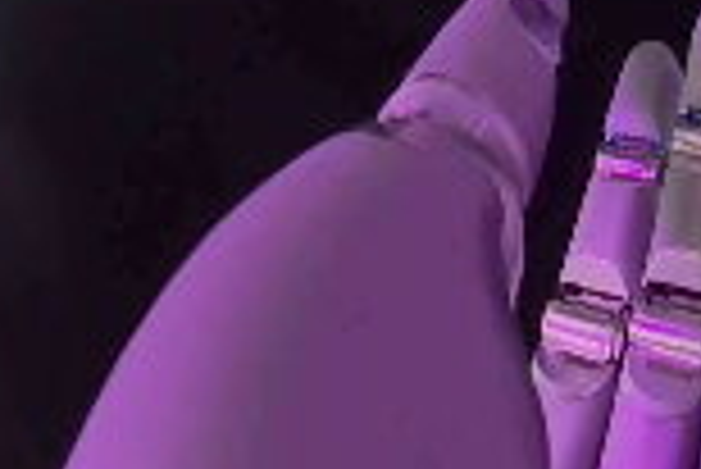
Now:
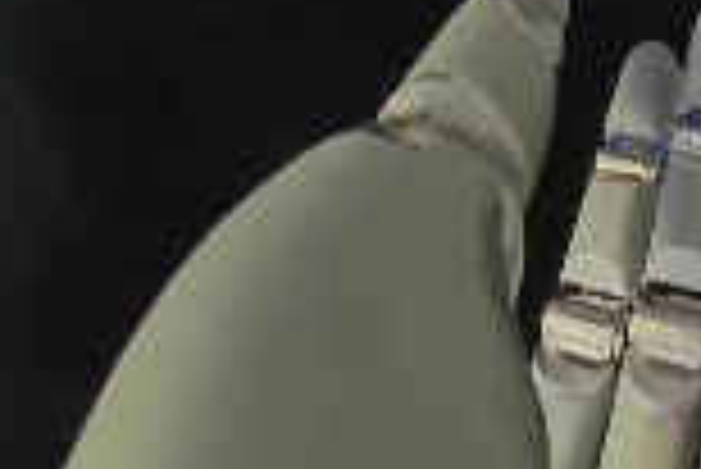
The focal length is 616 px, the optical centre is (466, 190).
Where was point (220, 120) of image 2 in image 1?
[218, 201]
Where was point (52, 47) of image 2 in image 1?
[53, 118]
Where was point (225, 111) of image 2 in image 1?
[223, 192]
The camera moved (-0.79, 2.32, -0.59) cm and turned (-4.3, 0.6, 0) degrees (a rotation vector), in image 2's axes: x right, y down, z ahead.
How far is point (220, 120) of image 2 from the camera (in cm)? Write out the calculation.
Same point in image 1: (218, 201)
Lens distortion: too large to triangulate
Depth ≈ 66.3 cm
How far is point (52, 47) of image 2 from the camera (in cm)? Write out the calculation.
Same point in image 1: (53, 118)
Lens distortion: too large to triangulate
Depth ≈ 74.1 cm
